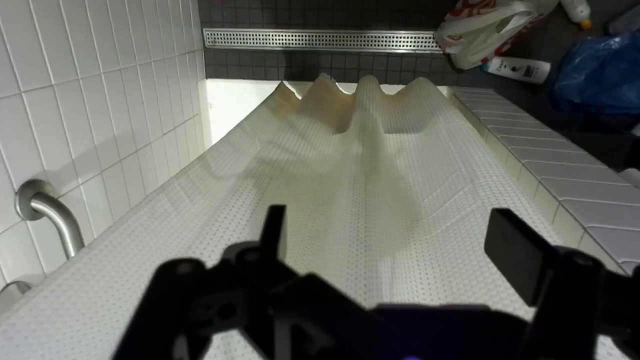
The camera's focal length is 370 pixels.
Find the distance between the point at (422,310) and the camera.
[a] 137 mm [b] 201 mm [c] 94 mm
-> c
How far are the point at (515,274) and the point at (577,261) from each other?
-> 26 mm
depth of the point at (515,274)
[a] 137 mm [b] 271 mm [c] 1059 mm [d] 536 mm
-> a
